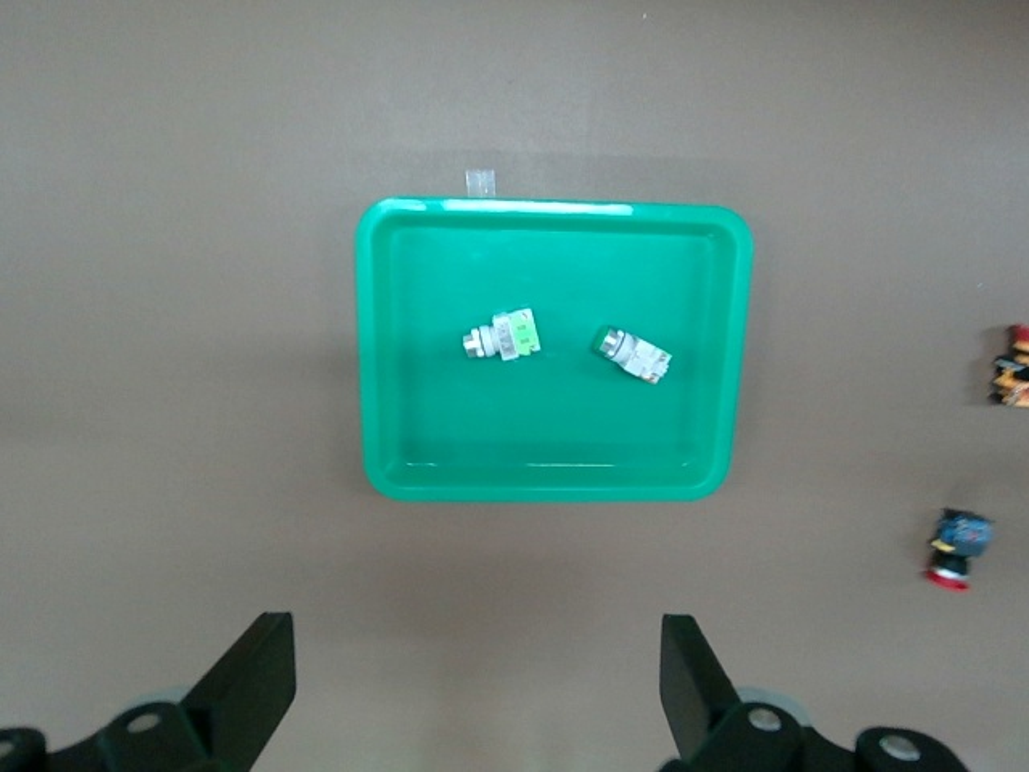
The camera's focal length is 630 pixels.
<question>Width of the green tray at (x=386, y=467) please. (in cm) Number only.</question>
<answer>33.2</answer>
